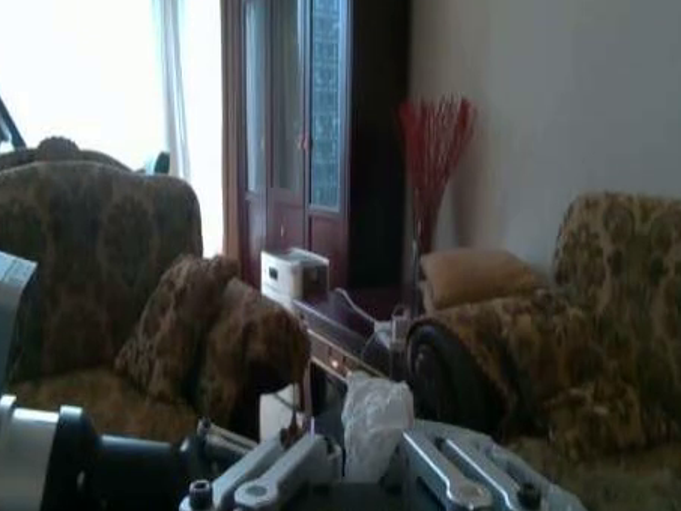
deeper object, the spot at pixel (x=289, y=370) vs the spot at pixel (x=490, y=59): The spot at pixel (x=490, y=59)
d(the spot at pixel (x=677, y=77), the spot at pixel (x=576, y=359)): 0.92 m
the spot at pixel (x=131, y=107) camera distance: 3.83 m
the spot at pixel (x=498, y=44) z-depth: 2.38 m
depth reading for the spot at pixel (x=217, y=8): 3.84 m
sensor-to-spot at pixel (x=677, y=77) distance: 1.77 m
